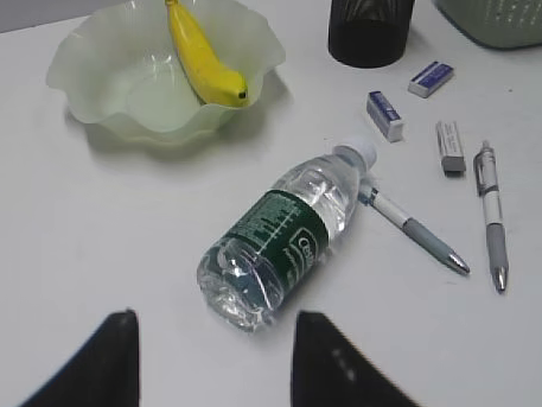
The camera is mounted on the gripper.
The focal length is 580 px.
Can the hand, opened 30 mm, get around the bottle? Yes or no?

No.

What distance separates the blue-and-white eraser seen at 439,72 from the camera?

549 mm.

